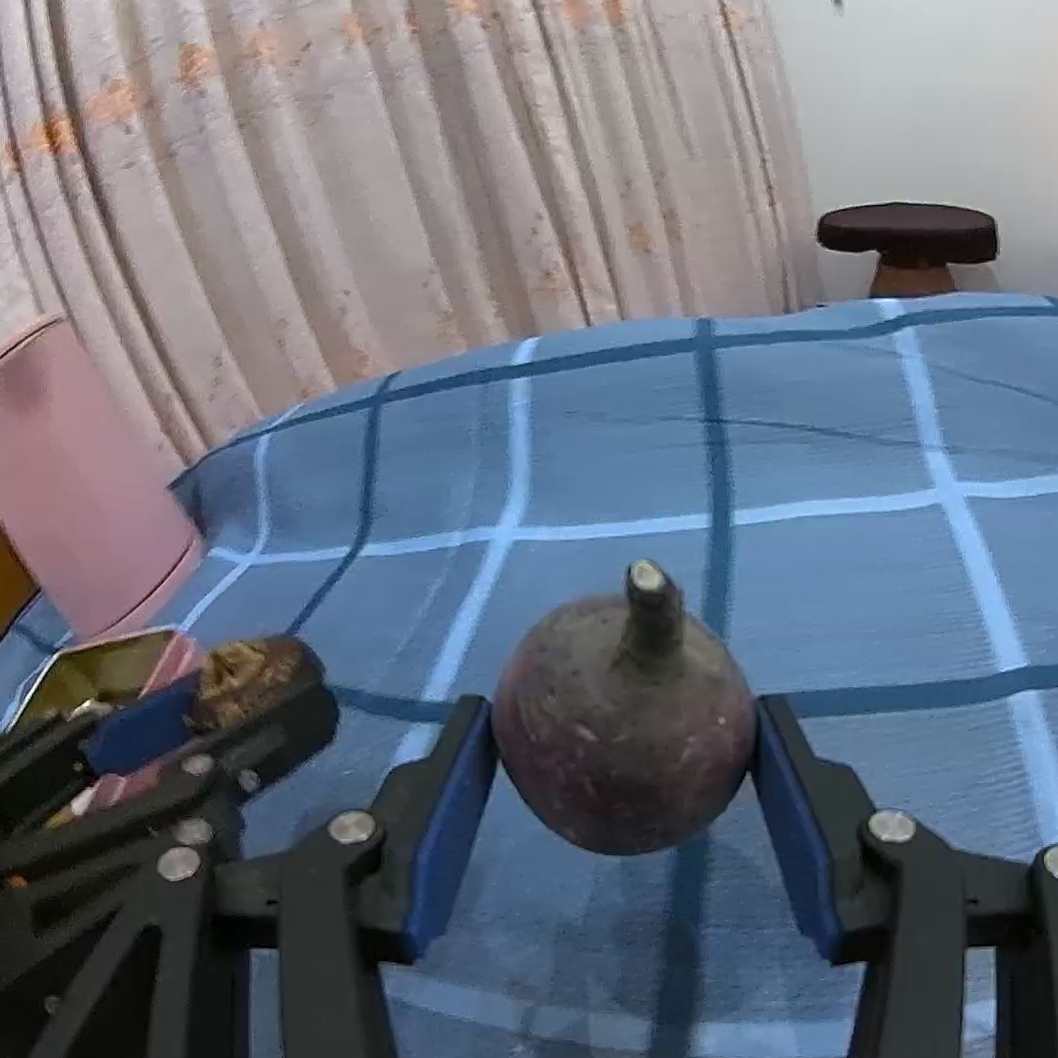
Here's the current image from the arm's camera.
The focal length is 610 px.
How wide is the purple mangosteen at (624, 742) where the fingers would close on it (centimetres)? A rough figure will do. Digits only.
5
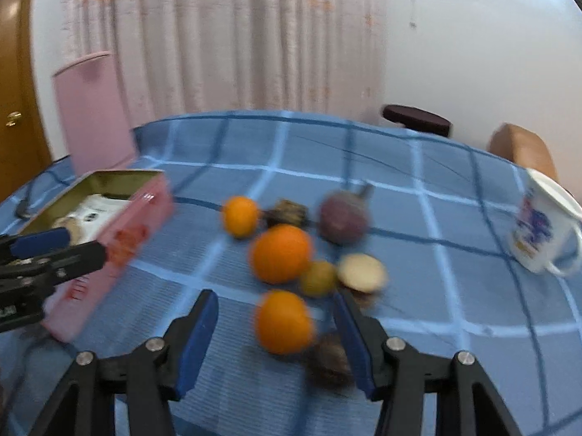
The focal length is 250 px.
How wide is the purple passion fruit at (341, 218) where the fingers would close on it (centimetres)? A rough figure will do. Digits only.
4
